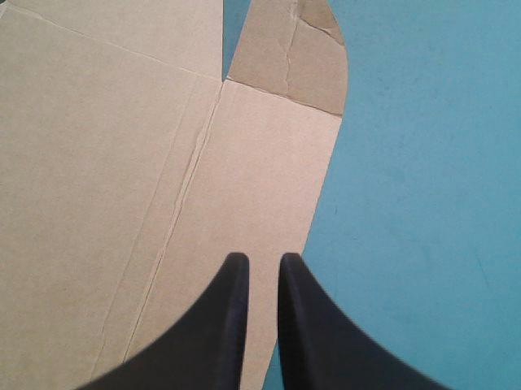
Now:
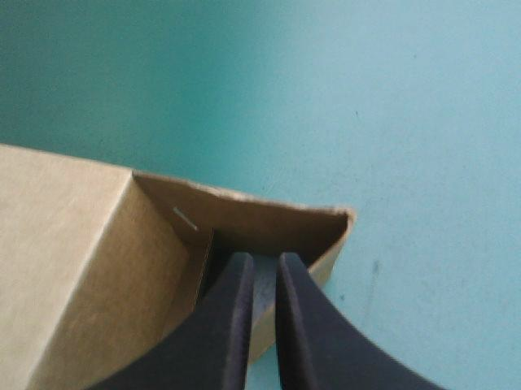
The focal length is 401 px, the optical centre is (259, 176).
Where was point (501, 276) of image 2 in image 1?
[450, 79]
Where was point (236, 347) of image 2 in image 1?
on the gripper
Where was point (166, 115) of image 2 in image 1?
out of view
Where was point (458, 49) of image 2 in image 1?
out of view
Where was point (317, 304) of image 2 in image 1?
on the gripper
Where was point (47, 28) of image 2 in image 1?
out of view
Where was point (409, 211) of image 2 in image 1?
[374, 13]
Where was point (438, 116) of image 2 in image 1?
out of view
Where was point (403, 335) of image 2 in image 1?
[353, 126]
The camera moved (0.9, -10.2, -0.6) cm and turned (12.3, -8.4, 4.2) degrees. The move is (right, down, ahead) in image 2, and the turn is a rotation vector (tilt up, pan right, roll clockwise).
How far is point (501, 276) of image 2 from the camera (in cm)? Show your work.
Match in image 1: (450, 79)
Lens distortion: small
With the camera's turn undone = (450, 79) rotated by (-12.3, 8.4, -4.2) degrees = (515, 146)
Disparity in y = 146 - 276 = -130 px
Pixels from centre = 146 - 176 = -30 px
Depth = (focal length * move down - pixels from centre * move ahead) / disparity = (401 * (-10.2) - (-30) * (-0.6)) / (-130) = (-4090.2 - 18) / (-130) = -4108.2 / (-130) = 31.6 cm
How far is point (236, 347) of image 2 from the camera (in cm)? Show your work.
Match in image 1: it moves with the camera, so can't triangulate
Depth ≈ 7.3 cm
